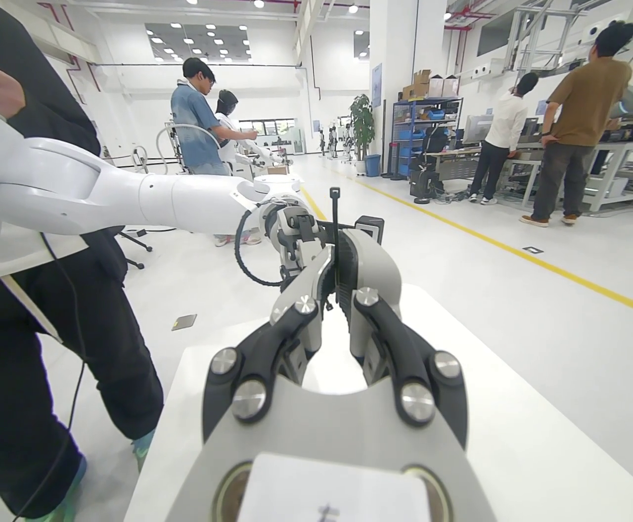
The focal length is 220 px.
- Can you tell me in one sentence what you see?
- I see my gripper over a white surface, with a white robot arm beside it and several people in a large, bright workshop.
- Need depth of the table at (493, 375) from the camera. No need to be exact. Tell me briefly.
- Close to 0.4 meters.
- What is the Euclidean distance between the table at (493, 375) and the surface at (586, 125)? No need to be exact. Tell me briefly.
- Somewhere around 2.9 meters.
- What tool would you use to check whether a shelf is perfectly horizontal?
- A spirit level
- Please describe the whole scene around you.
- My grey and black gripper is in the foreground above a white surface, with a white robot arm reaching in from the left next to a person in dark clothes. Behind it is a spacious white room with a yellow line on the floor, where two people stand on the left and two more stand by workbenches on the right. A tall green plant and a blue shelf holding boxes are further back.
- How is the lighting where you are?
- It is very bright, with some white areas looking washed out.
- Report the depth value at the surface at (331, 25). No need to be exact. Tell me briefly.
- Roughly 5.7 meters.
